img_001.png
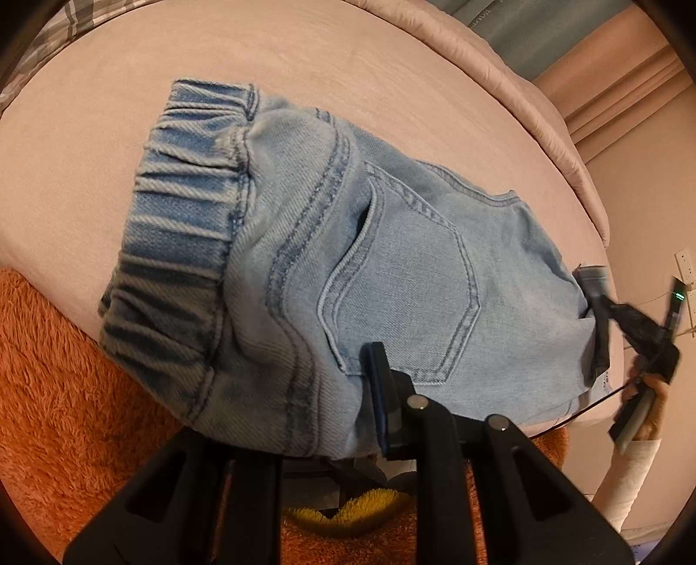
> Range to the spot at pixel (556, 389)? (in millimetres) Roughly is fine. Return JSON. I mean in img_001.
{"result_mm": 187}
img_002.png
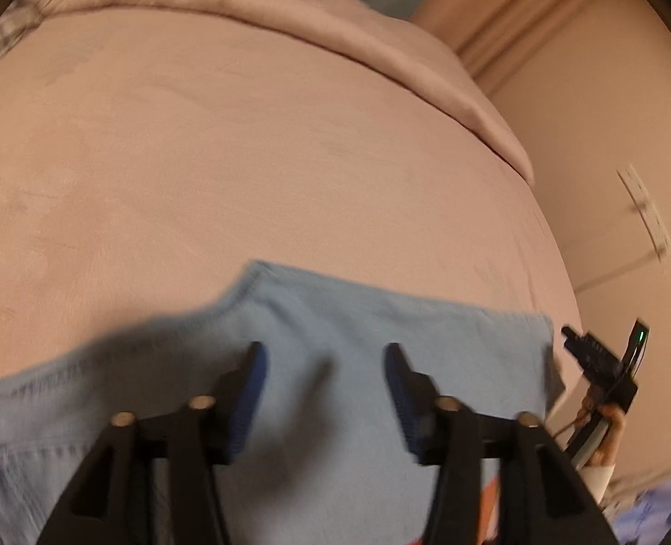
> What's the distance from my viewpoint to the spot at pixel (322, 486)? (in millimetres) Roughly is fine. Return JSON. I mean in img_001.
{"result_mm": 395}
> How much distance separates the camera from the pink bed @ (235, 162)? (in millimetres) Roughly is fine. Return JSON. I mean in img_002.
{"result_mm": 200}
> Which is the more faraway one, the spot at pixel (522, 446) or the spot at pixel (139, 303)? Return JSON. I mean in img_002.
{"result": "spot at pixel (139, 303)"}
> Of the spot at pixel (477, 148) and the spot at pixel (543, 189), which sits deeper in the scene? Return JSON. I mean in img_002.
{"result": "spot at pixel (543, 189)"}
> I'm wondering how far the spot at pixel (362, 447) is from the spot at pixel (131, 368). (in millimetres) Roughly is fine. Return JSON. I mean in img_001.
{"result_mm": 81}
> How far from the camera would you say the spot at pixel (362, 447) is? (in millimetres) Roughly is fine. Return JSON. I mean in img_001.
{"result_mm": 83}
